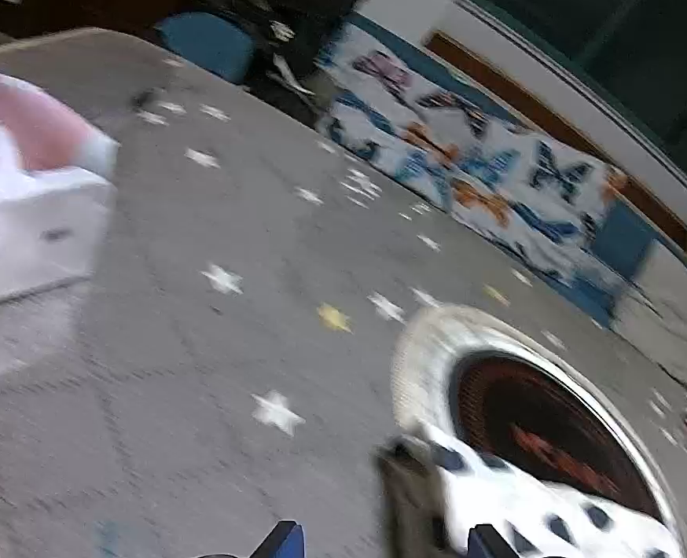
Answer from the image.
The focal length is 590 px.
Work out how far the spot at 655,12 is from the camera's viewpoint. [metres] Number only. 2.39
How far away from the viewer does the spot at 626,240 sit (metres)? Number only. 2.08
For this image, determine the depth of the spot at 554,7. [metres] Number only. 2.48
